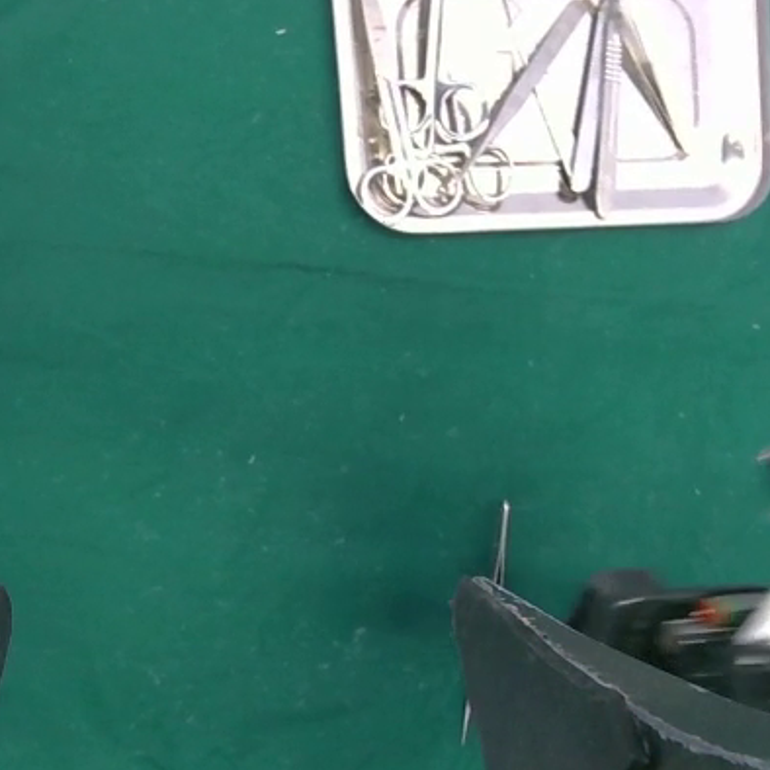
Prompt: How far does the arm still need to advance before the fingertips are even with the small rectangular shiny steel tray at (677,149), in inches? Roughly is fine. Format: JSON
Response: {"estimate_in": 13}

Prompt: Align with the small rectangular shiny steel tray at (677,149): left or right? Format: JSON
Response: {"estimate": "right"}

